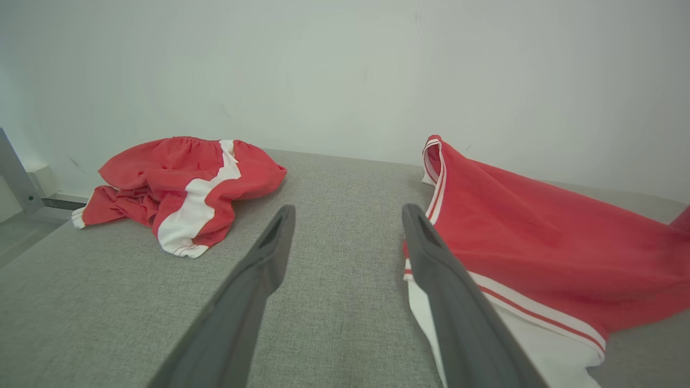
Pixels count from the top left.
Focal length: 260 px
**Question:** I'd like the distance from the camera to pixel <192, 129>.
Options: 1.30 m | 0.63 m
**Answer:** 0.63 m

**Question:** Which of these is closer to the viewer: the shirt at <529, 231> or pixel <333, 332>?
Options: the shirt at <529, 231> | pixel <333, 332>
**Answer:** pixel <333, 332>

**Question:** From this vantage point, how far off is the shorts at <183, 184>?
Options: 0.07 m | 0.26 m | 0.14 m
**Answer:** 0.26 m

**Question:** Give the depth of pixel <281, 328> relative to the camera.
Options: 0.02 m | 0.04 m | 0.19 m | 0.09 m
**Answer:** 0.19 m

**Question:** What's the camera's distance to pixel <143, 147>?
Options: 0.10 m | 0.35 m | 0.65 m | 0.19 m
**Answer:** 0.35 m

